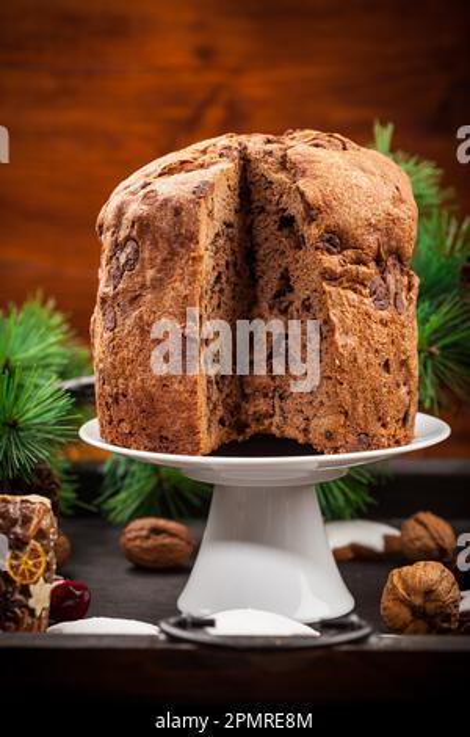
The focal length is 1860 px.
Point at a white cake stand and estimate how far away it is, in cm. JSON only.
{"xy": [268, 527], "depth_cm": 101.1}
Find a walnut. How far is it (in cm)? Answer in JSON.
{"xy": [420, 599], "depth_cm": 96.0}
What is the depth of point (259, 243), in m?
1.012
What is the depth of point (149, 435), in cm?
96.8
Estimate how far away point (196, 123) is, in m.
1.475
